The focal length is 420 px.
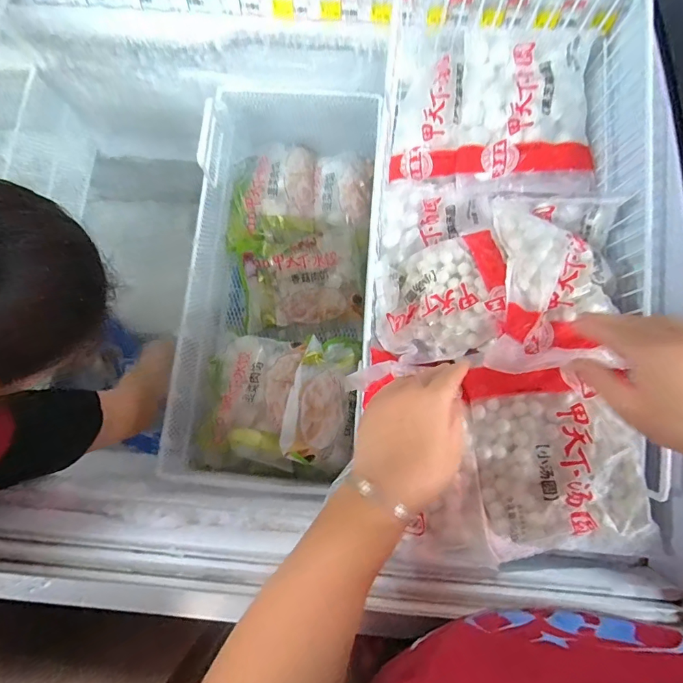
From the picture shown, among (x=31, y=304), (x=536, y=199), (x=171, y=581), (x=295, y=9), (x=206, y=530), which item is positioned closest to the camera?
(x=31, y=304)

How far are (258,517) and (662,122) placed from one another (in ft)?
2.094

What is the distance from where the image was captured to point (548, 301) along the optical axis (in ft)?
1.448

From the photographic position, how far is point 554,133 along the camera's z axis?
554 millimetres

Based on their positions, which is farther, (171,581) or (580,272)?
(580,272)

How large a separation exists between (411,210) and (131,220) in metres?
0.769

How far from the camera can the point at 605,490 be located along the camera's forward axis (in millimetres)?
401

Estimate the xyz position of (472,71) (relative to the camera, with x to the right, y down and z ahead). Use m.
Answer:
(0.178, -0.366, 0.570)

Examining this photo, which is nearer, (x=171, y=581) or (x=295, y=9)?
(x=171, y=581)

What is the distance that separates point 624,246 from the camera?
51.9 centimetres

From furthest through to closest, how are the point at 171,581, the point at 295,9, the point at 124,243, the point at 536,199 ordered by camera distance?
1. the point at 124,243
2. the point at 295,9
3. the point at 536,199
4. the point at 171,581

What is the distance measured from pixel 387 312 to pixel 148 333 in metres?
0.736

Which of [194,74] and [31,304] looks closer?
[31,304]

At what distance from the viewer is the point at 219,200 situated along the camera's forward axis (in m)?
0.729

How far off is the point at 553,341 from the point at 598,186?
0.821 ft

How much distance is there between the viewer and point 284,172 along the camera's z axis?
79.5 centimetres

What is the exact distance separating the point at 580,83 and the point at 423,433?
544 mm

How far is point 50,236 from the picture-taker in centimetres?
35.4

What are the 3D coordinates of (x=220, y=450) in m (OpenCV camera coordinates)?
(-0.184, 0.165, 0.635)

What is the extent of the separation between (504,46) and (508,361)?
17.28 inches

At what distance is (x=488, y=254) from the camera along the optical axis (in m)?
0.470

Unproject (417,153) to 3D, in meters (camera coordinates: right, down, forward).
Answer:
(0.106, -0.260, 0.581)

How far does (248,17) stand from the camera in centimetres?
61.1
